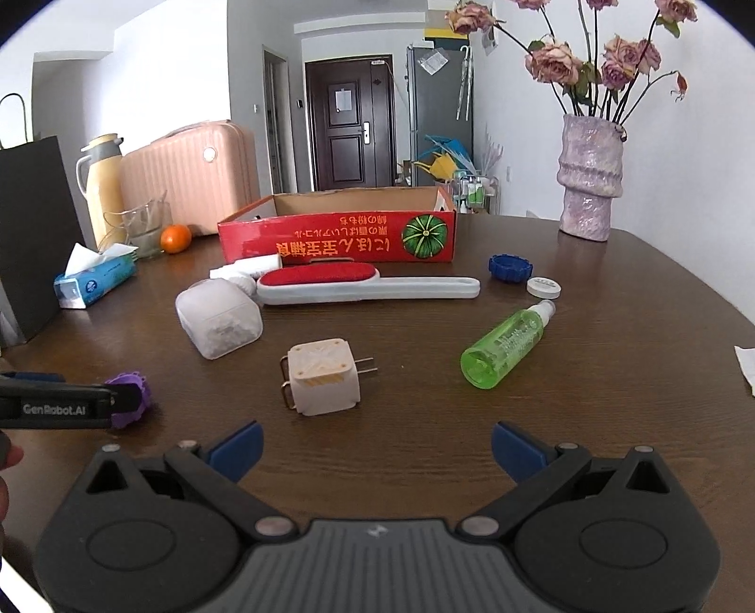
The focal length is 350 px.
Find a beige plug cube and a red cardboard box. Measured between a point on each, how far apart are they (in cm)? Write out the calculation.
Beige plug cube: at (322, 378), depth ≈ 21.2 cm
Red cardboard box: at (339, 235), depth ≈ 43.6 cm
Difference in the image plane ≈ 15.9 cm
Depth difference = 43.6 - 21.2 = 22.4 cm
Straight-line distance = sqrt(difference in the image plane^2 + depth difference^2) = sqrt(15.9^2 + 22.4^2) = 27.5 cm
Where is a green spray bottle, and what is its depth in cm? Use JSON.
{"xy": [507, 346], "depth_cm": 23.8}
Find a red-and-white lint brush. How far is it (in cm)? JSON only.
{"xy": [367, 283], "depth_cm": 34.3}
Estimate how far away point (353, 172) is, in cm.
445.4
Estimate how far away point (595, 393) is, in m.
0.226
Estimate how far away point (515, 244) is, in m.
0.520
